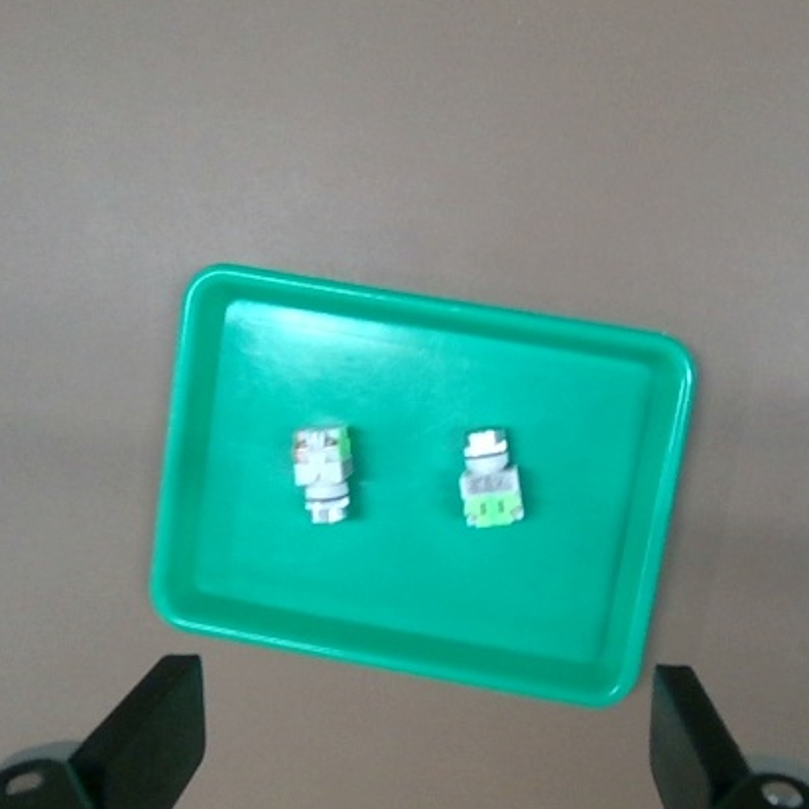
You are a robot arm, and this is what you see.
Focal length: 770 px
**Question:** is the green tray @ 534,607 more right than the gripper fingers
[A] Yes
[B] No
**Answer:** [A] Yes

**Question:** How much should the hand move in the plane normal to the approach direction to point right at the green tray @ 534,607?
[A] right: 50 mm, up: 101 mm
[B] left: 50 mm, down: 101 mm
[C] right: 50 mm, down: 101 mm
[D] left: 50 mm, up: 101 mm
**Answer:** [C] right: 50 mm, down: 101 mm

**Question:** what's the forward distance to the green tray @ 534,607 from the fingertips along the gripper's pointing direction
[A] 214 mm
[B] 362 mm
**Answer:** [B] 362 mm

